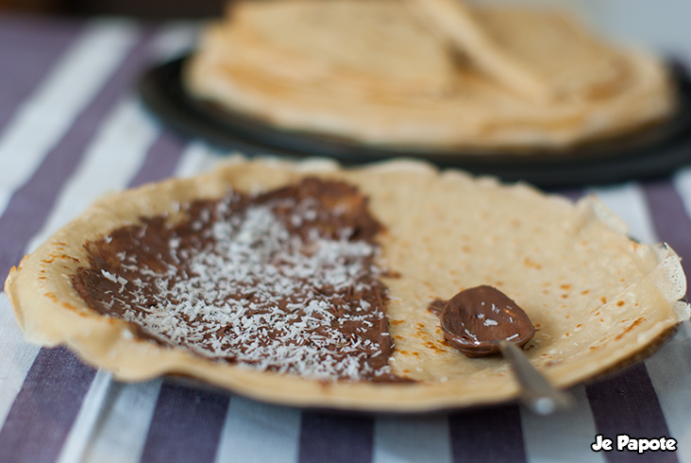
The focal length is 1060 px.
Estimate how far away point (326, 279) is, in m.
0.471
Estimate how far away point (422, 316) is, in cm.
44.7
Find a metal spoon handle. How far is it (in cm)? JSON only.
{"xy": [534, 383], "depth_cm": 36.3}
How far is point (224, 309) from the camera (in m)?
0.432
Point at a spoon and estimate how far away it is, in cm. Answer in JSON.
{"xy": [497, 334], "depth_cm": 41.9}
